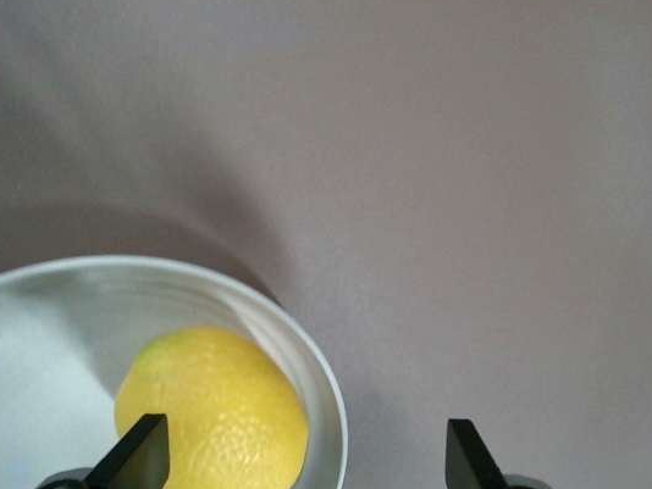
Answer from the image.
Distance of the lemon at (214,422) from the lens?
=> approximately 153 millimetres
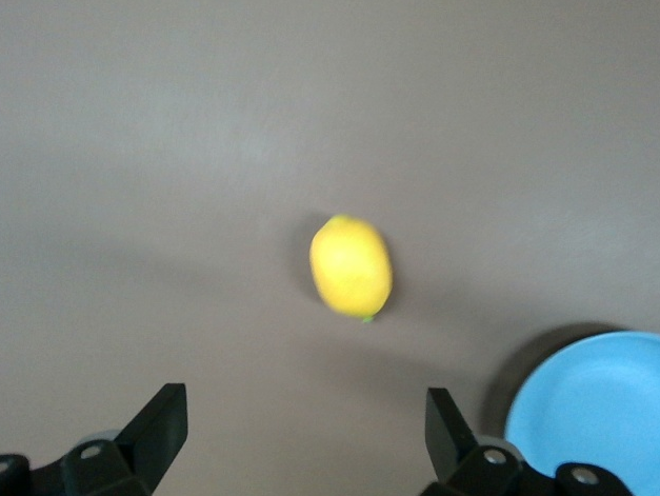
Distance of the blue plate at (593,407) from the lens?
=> approximately 363 millimetres
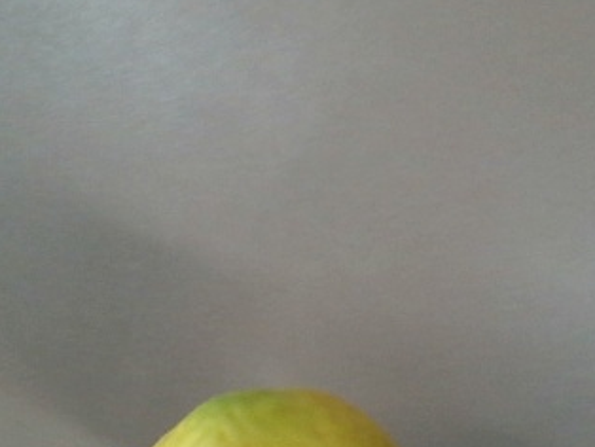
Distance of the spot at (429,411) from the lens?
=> approximately 270 millimetres
